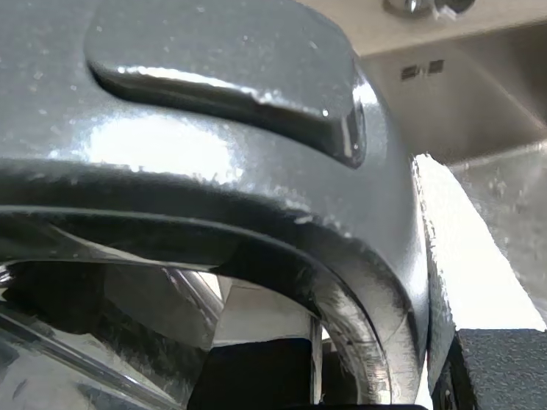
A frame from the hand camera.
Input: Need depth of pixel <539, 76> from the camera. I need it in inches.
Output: The camera is 20.9in from pixel <539, 76>.
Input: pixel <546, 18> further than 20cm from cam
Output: Yes
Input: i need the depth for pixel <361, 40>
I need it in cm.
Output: The depth is 46.2cm.
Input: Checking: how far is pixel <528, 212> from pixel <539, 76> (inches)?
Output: About 6.6in apart.
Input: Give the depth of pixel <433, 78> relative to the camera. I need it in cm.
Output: I'd say 49.6cm.
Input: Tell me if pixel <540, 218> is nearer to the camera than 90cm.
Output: Yes
